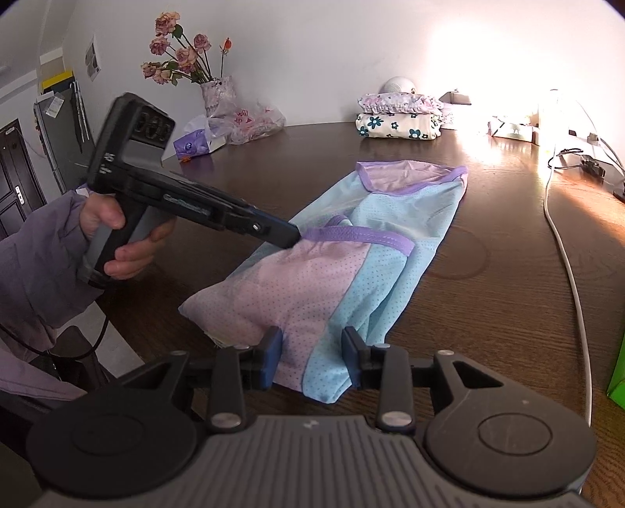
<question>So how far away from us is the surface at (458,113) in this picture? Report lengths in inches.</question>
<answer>Around 21.9 inches.</answer>
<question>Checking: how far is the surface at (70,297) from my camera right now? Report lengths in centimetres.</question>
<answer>22.8 centimetres from the camera.</answer>
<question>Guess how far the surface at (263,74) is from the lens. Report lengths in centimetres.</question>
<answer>Maybe 85.1 centimetres.</answer>
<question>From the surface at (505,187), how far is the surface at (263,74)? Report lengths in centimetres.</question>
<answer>It's about 88.8 centimetres.</answer>
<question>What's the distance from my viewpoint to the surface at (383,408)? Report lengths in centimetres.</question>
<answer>The surface at (383,408) sits about 6.1 centimetres away.</answer>
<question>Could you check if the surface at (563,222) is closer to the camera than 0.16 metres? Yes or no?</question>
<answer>no</answer>
